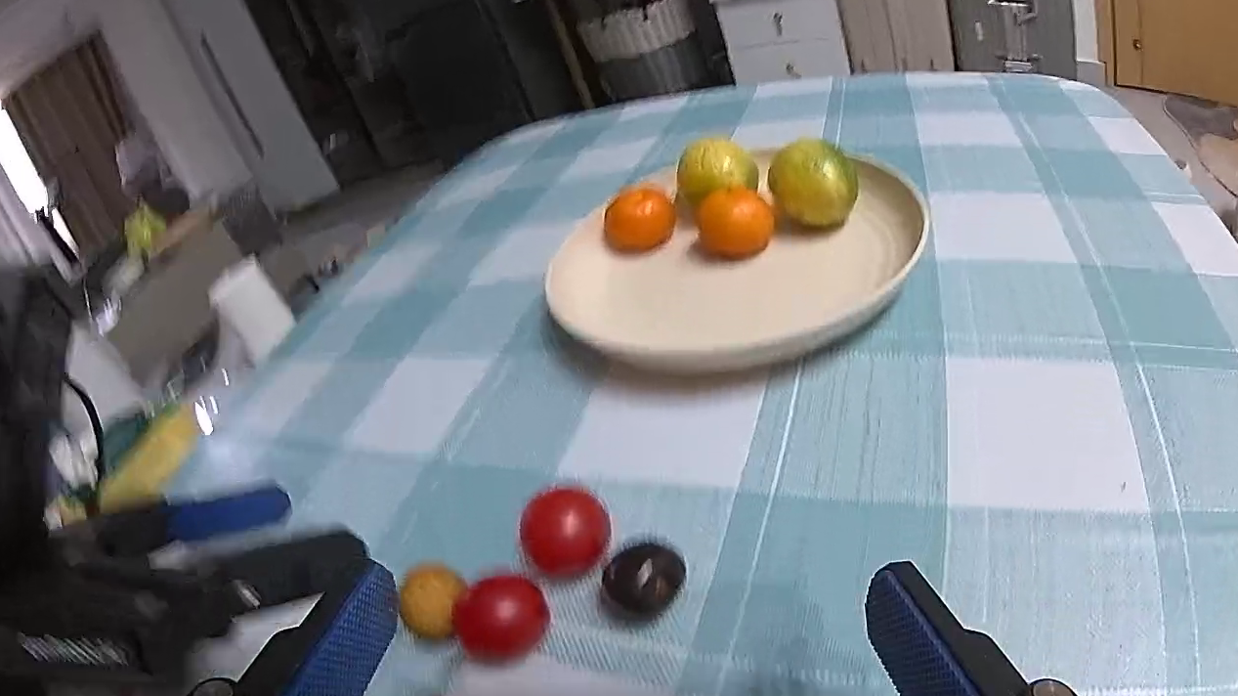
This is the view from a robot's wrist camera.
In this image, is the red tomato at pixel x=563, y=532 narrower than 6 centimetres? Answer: Yes.
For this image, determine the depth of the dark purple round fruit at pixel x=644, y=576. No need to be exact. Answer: Roughly 18 centimetres.
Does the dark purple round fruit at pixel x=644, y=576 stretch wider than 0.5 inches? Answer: Yes.
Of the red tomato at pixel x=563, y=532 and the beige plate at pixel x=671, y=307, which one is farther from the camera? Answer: The beige plate.
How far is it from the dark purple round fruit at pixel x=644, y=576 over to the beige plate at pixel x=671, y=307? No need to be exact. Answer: Roughly 16 centimetres.
